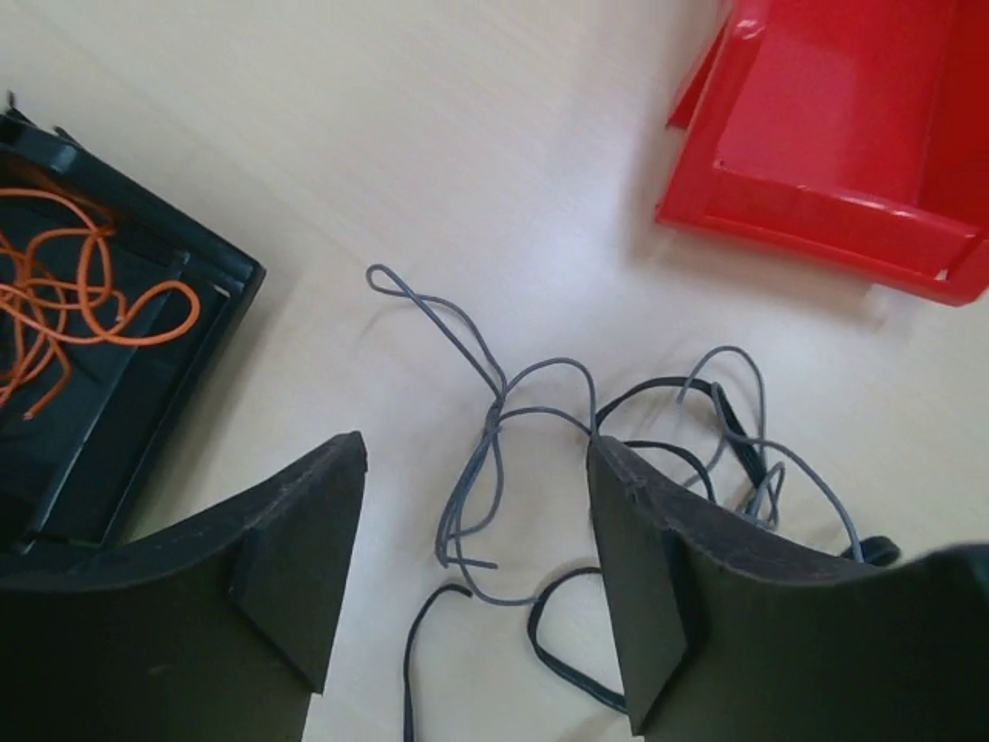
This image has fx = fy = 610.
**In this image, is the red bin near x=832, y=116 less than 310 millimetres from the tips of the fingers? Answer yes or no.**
yes

